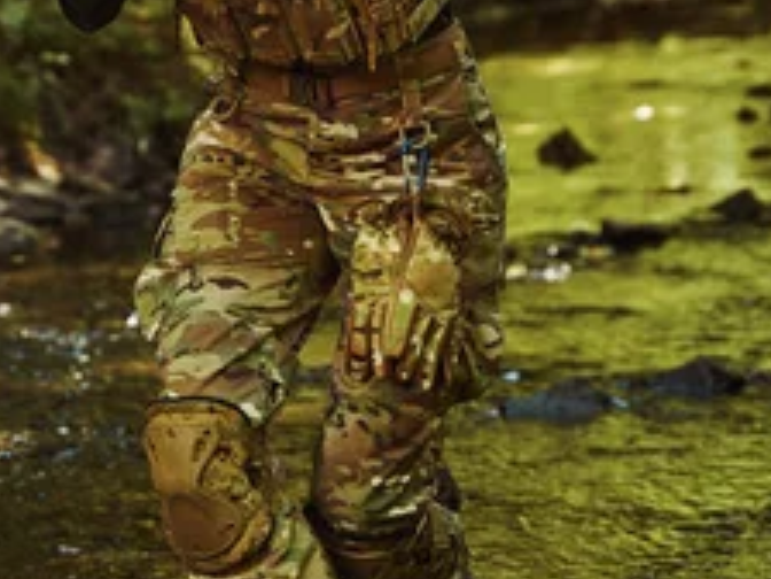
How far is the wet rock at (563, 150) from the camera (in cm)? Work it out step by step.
Edge pixels: (553, 131), (587, 166)
True span ≈ 22.2 cm
Apparent span = √((587 - 553)² + (166 - 131)²) = 49 px
Focal length ≈ 2840 px
Distance = focal length · true span / apparent span = 2840 · 22.2 / 49 = 1286.7 cm
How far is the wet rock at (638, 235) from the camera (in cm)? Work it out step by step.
Edge pixels: (597, 235), (669, 238)
True span ≈ 26.3 cm
Apparent span = √((669 - 597)² + (238 - 235)²) = 72 px
Distance = focal length · true span / apparent span = 2840 · 26.3 / 72 = 1037.4 cm
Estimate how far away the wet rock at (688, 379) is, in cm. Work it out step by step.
Edge pixels: (641, 381), (747, 381)
True span ≈ 29.7 cm
Apparent span = 747 - 641 = 106 px
Distance = focal length · true span / apparent span = 2840 · 29.7 / 106 = 795.7 cm
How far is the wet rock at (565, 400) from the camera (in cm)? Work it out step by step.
Edge pixels: (500, 413), (614, 396)
True span ≈ 31.7 cm
Apparent span = √((614 - 500)² + (413 - 396)²) = 115 px
Distance = focal length · true span / apparent span = 2840 · 31.7 / 115 = 782.9 cm
